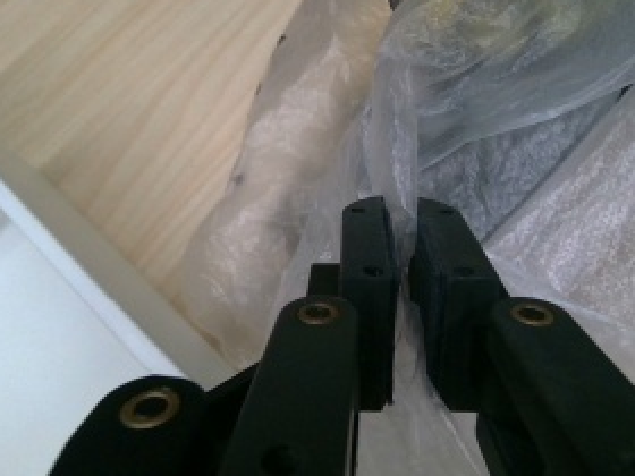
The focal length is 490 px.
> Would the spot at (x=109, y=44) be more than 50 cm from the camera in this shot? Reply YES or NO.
NO
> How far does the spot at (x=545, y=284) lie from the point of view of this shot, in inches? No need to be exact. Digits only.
6
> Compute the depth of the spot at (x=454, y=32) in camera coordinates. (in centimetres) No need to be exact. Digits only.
14
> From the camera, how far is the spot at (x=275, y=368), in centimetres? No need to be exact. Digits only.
6
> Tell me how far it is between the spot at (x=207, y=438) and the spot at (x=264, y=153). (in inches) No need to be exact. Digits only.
5
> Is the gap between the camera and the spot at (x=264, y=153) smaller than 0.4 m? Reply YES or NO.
YES
